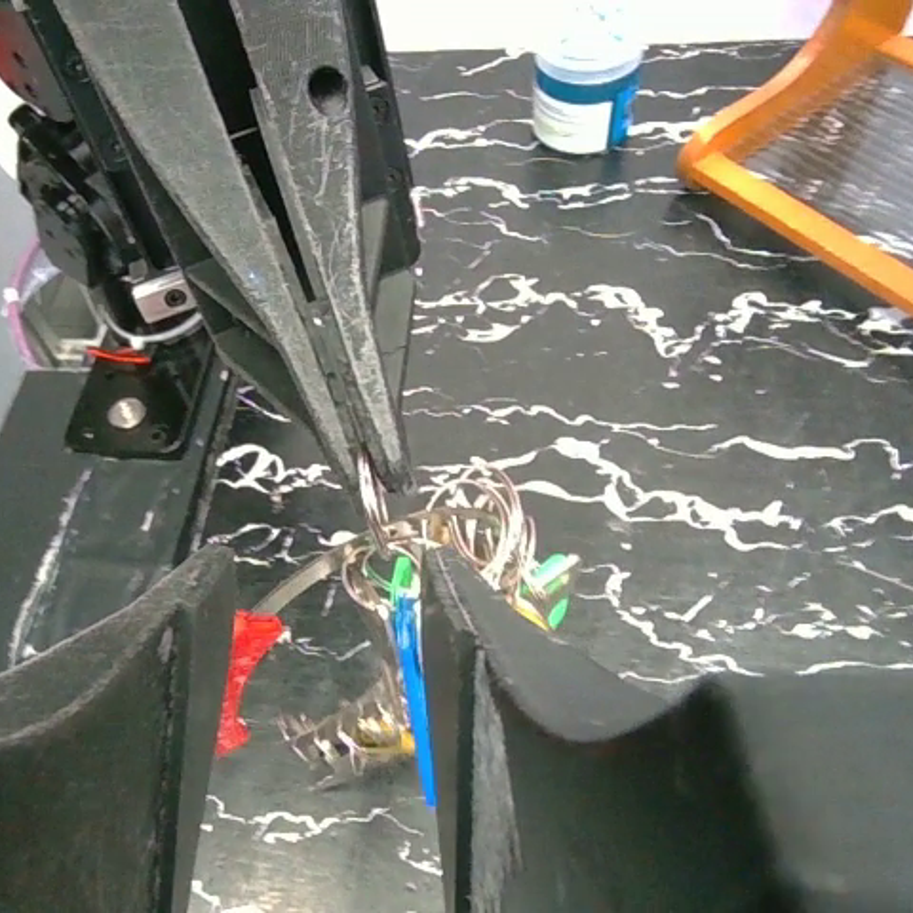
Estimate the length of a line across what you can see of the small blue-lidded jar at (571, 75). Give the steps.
True size ≈ 6.2 cm
Endpoints: (534, 74), (639, 79)
Size in pixels = √((639 - 534)² + (79 - 74)²) = 105 px
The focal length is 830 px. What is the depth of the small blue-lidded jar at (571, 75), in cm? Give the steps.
Distance from the camera = focal length · true size / size in pixels = 830 · 6.2 / 105 = 49.0 cm
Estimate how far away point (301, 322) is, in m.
0.159
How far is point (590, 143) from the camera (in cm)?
52.3
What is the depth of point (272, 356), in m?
0.201
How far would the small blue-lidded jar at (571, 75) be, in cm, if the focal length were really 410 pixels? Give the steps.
Distance from the camera = focal length · true size / size in pixels = 410 · 6.2 / 105 = 24.2 cm
